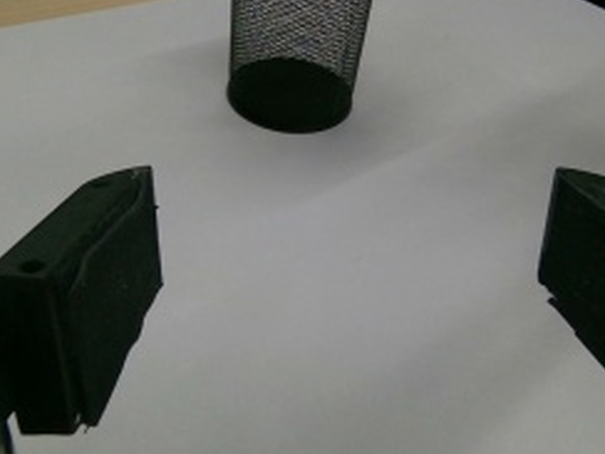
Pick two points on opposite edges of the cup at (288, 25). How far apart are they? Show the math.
Physical size ≈ 7.5 cm
Edge pixels: (232, 24), (366, 27)
Size in pixels = sqrt((366 - 232)^2 + (27 - 24)^2) = 134 px
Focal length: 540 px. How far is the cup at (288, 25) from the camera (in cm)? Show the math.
Depth = focal length * physical size / size in pixels = 540 * 7.5 / 134 = 30.2 cm
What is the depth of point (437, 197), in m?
0.307
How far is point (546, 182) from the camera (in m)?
0.331
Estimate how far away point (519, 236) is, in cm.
29.2
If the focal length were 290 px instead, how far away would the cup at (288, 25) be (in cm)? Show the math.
Depth = focal length * physical size / size in pixels = 290 * 7.5 / 134 = 16.2 cm
